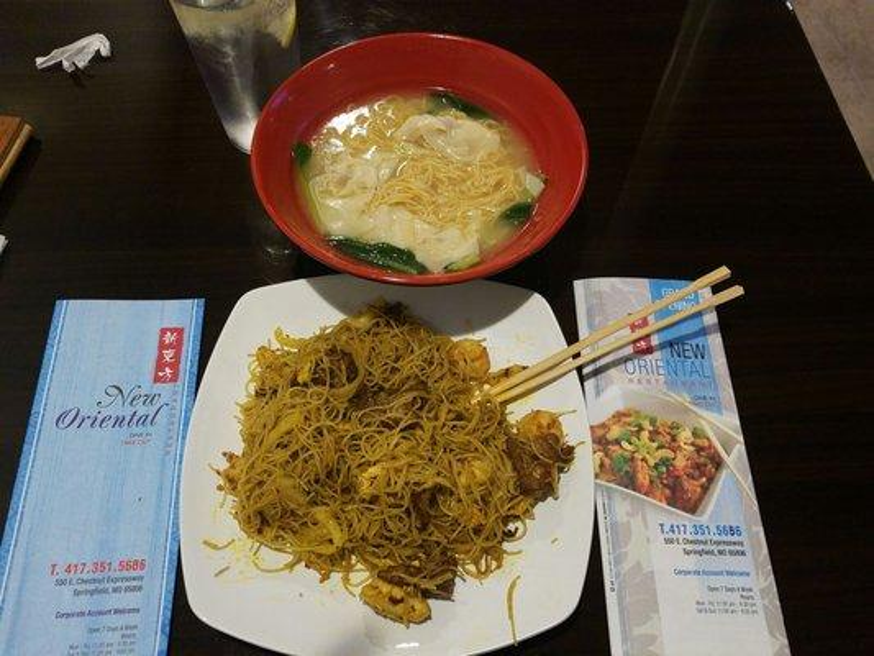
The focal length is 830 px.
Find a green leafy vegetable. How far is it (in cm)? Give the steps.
Position in the image: (379, 255)
Endpoints: (328, 240), (427, 268)
Apparent span = √((427 − 328)² + (268 − 240)²) = 103 px
Physical span ≈ 6.3 cm
Depth = focal length × physical span ÷ apparent span = 830 × 6.3 ÷ 103 = 50.8 cm
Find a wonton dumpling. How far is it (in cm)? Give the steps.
Position in the image: (417, 236)
Endpoints: (350, 225), (477, 253)
Apparent span = √((477 − 350)² + (253 − 225)²) = 130 px
Physical span ≈ 8.3 cm
Depth = focal length × physical span ÷ apparent span = 830 × 8.3 ÷ 130 = 53.0 cm
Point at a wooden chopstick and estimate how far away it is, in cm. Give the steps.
Position in the image: (612, 345)
Endpoints: (494, 397), (740, 289)
Apparent span = √((740 − 494)² + (397 − 289)²) = 269 px
Physical span ≈ 15.8 cm
Depth = focal length × physical span ÷ apparent span = 830 × 15.8 ÷ 269 = 48.8 cm
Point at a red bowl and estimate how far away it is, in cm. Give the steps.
Position in the image: (402, 76)
Endpoints: (254, 132), (582, 135)
Apparent span = √((582 − 254)² + (135 − 132)²) = 328 px
Physical span ≈ 21.4 cm
Depth = focal length × physical span ÷ apparent span = 830 × 21.4 ÷ 328 = 54.2 cm
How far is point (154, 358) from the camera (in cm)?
50.4
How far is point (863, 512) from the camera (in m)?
0.487
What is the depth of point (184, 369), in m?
0.504
